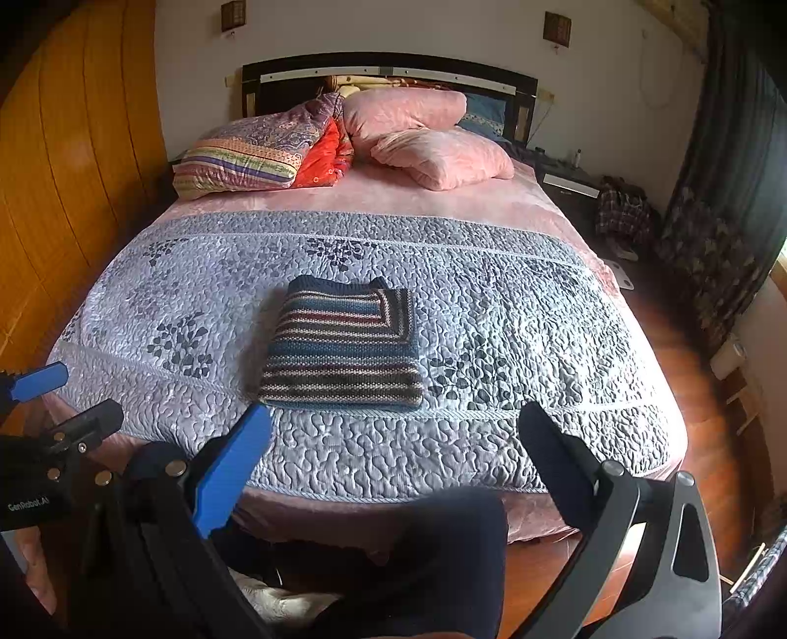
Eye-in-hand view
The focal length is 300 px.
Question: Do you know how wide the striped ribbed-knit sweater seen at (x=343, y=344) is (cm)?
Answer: ~23.7 centimeters.

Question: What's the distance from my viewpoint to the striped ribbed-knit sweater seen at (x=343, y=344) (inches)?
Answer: ~18.8 inches.

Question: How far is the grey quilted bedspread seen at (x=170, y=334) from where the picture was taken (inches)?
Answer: ~20.2 inches.

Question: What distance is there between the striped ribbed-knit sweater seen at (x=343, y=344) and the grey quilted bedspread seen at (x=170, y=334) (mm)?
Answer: ~396 millimeters.

